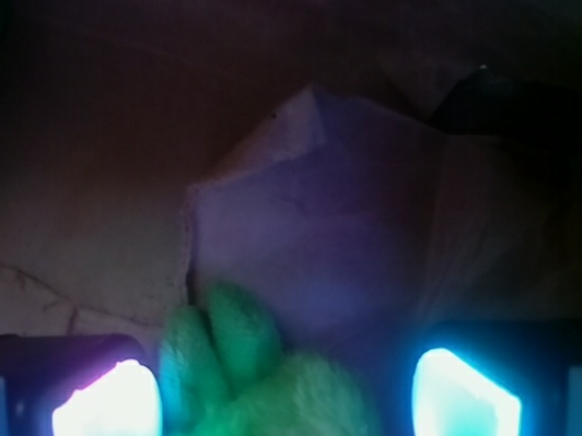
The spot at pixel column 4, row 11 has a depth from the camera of 2.9 in.
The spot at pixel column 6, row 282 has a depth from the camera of 2.6 in.
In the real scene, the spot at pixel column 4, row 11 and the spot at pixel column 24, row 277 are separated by 2.4 in, point to point.
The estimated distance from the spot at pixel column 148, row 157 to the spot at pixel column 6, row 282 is 1.5 in.
